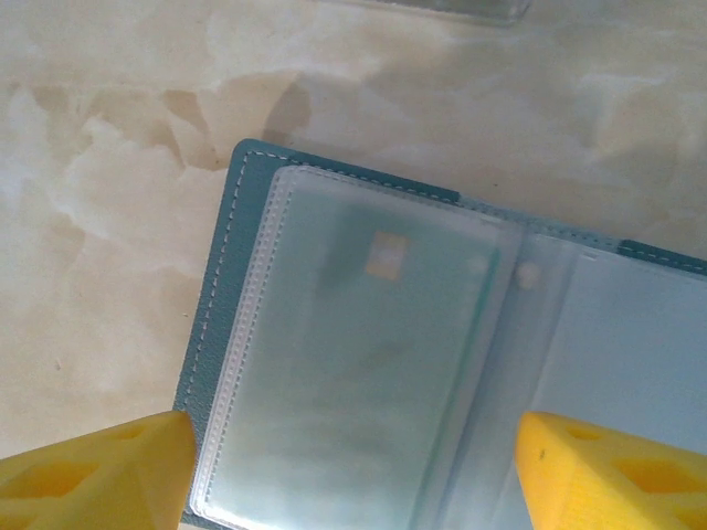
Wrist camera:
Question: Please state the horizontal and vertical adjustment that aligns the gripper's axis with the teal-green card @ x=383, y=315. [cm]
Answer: right: 0.7 cm, up: 1.6 cm

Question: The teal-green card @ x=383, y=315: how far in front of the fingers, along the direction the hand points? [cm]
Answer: 2.3 cm

